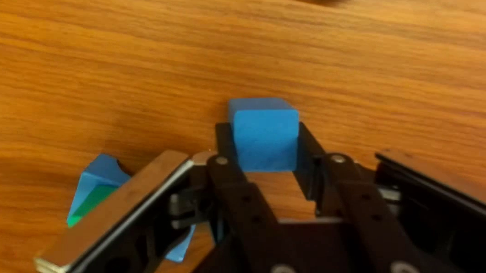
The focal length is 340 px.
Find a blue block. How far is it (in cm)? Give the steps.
Location: (263, 118)
Endpoints: (233, 134), (298, 134)
Size in pixels = 298 - 233 = 65 px
True size ≈ 3.0 cm
Distance from the camera = focal length · true size / size in pixels = 340 · 3.0 / 65 = 15.7 cm
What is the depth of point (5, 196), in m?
0.197
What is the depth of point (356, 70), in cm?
18.0
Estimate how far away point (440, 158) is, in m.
0.187
